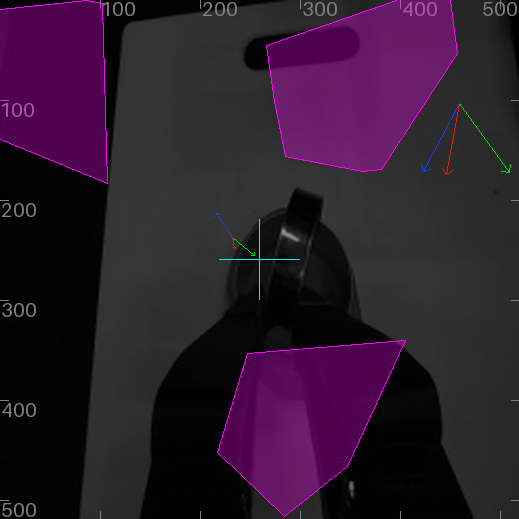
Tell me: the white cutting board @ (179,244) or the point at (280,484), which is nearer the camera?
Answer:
The point at (280,484)
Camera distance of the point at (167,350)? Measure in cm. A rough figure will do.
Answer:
21 cm
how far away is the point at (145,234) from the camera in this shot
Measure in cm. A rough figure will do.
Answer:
23 cm
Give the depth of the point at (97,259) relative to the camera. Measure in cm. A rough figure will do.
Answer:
24 cm
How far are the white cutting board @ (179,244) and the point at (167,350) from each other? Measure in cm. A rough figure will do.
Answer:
5 cm
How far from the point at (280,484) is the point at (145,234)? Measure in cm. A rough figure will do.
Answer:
15 cm
